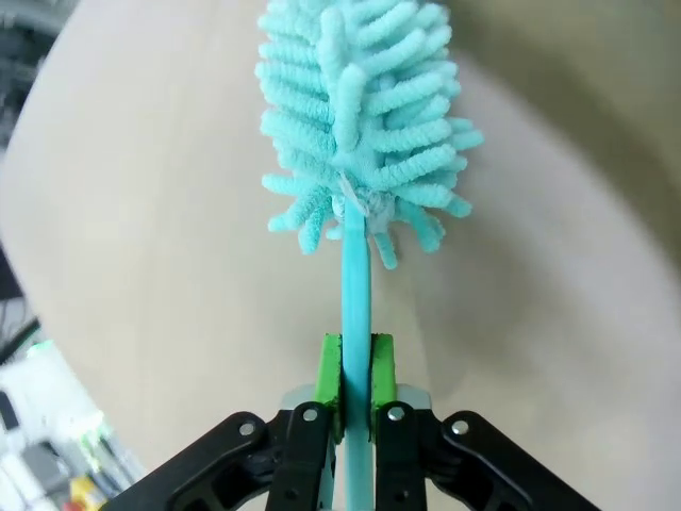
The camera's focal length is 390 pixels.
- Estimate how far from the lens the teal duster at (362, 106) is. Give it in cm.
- 11.4 cm
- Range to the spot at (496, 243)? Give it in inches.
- 7.5 in
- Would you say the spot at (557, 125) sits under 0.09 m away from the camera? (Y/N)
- N
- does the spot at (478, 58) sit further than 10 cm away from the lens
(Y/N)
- Y
